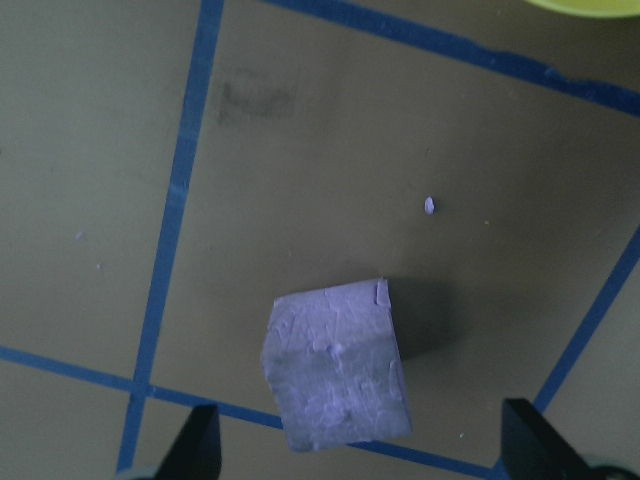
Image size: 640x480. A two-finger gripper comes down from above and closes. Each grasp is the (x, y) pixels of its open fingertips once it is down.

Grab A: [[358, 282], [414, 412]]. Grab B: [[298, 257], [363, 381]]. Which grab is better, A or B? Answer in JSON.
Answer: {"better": "A", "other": "finger_hits_object"}

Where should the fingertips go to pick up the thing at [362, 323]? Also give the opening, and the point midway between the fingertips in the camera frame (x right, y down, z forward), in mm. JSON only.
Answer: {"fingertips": [[256, 353], [415, 350]], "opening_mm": 86, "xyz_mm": [6, 61, 248]}

